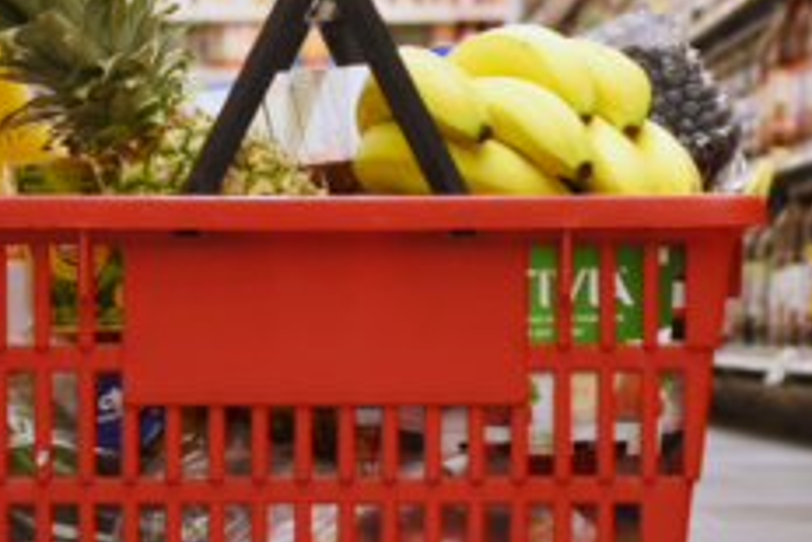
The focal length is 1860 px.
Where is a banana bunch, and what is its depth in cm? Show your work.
Location: (526, 120)
Edges: (358, 110), (677, 141)
Span in pixels = sqrt((677 - 358)**2 + (141 - 110)**2) = 321 px
Actual span ~ 16.3 cm
Depth = focal length * actual span / span in pixels = 1860 * 16.3 / 321 = 94.4 cm
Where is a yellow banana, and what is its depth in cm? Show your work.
Location: (470, 159)
Edges: (351, 159), (565, 190)
Span in pixels = sqrt((565 - 351)**2 + (190 - 159)**2) = 216 px
Actual span ~ 10.9 cm
Depth = focal length * actual span / span in pixels = 1860 * 10.9 / 216 = 93.9 cm
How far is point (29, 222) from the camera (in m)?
0.848
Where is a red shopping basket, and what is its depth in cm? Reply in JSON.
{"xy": [327, 410], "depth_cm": 92.8}
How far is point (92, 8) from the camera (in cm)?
96.8
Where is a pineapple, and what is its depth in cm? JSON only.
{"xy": [89, 33], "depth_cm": 96.4}
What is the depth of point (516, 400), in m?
0.869
